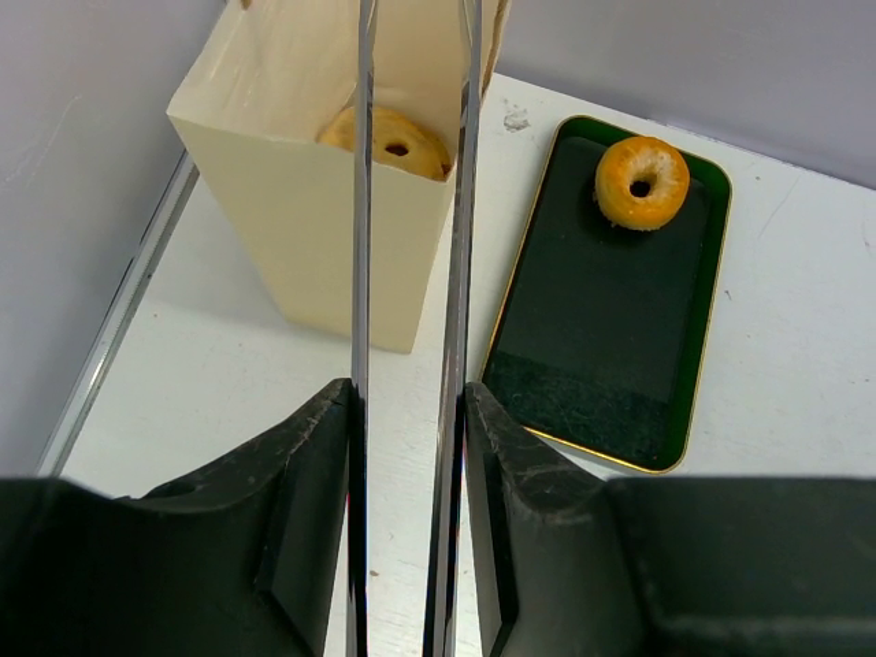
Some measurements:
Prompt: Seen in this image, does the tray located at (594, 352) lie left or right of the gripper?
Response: right

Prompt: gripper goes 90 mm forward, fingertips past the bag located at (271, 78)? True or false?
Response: False

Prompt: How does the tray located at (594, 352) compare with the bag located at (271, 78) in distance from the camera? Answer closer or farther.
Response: farther

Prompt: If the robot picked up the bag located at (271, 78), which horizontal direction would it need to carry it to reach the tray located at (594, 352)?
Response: right

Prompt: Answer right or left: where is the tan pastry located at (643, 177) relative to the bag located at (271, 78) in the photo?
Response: right

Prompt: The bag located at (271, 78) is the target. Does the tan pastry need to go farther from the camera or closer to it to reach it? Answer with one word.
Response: closer

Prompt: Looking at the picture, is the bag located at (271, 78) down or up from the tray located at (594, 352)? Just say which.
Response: up

